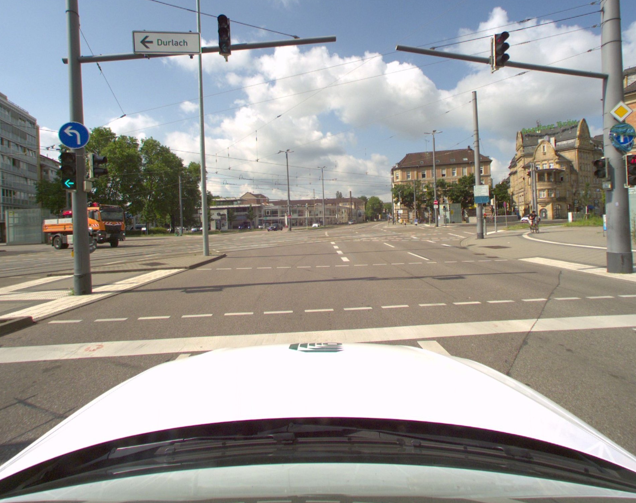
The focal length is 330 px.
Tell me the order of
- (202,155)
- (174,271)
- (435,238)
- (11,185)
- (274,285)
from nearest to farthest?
(274,285)
(174,271)
(202,155)
(435,238)
(11,185)

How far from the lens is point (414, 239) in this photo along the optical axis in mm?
24578

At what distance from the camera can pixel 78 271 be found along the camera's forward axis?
36.0 feet

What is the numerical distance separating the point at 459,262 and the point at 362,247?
7638 millimetres

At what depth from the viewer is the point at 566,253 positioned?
13264 millimetres

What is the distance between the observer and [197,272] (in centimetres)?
1057

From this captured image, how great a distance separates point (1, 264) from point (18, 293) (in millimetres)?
11053

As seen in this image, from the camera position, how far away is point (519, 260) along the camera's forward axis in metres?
12.5

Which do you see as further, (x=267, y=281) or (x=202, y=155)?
(x=202, y=155)

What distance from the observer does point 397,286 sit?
794cm

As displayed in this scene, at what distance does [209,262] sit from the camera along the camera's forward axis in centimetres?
1311

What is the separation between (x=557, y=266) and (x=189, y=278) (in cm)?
1138

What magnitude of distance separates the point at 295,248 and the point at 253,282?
10534 mm

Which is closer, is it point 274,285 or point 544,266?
point 274,285

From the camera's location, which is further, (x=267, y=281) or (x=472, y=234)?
(x=472, y=234)

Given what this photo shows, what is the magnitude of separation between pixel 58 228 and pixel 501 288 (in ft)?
107

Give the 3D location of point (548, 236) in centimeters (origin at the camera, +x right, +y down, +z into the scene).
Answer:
(1477, -101, 2116)

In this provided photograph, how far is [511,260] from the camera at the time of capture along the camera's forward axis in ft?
41.4

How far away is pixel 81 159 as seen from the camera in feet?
188

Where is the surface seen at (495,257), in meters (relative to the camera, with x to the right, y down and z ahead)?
(7.33, 0.21, 13.73)

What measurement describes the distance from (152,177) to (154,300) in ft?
220

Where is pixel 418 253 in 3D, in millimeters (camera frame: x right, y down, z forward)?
(4720, 58, 15516)

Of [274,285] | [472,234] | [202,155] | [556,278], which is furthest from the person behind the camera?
[472,234]
